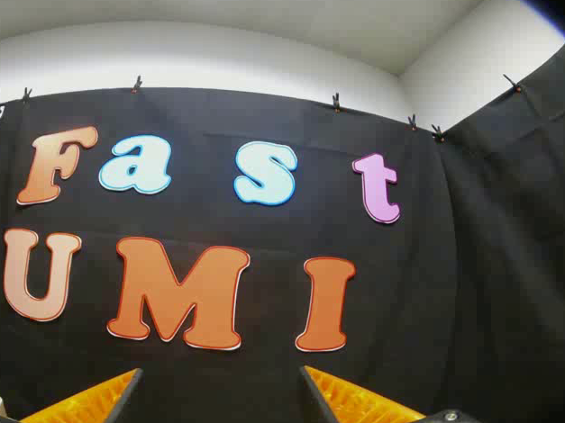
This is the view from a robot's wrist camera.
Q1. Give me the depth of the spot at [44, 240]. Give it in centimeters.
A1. Around 59.1 cm.

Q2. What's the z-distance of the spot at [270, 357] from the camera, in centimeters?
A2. Around 62.6 cm.

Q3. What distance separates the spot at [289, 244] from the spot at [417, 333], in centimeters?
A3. Around 48.2 cm.

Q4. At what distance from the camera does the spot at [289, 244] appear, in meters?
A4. Around 0.733 m.

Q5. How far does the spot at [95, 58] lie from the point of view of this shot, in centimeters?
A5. Around 115.9 cm.

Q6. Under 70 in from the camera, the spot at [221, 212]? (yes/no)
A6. Yes.

